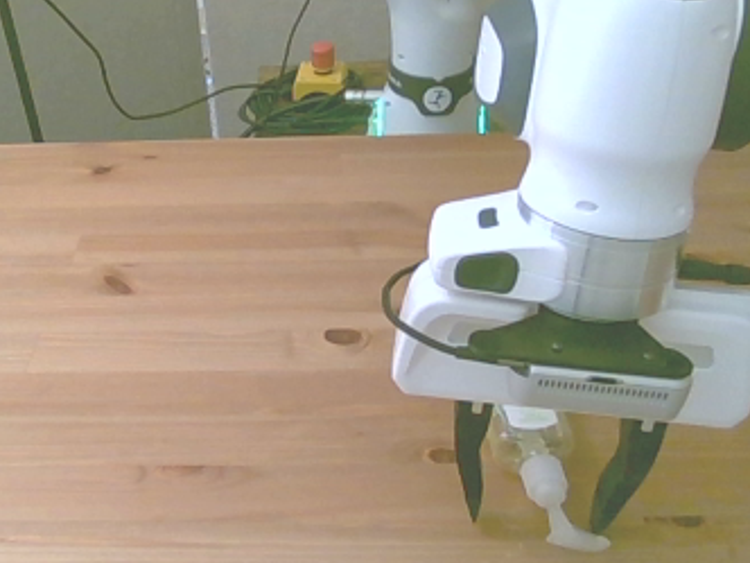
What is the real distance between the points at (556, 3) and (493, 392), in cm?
21.6
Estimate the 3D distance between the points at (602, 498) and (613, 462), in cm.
3.1
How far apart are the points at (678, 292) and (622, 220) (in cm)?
8.2
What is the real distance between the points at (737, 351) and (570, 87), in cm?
17.8
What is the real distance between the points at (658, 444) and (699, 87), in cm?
22.3
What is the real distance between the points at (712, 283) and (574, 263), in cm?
9.2
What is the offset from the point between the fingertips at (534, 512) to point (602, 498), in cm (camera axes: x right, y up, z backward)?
3.9, 1.2, 0.9
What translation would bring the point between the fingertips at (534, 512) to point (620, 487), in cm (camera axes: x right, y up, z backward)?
4.3, 2.5, 3.0
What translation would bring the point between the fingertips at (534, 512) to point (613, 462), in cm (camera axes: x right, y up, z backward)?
4.0, 3.8, 2.5
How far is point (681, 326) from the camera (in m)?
0.466
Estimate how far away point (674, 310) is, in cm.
46.3
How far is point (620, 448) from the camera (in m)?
0.517
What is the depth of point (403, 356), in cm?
49.4
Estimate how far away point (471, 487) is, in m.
0.538
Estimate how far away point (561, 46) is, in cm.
41.3
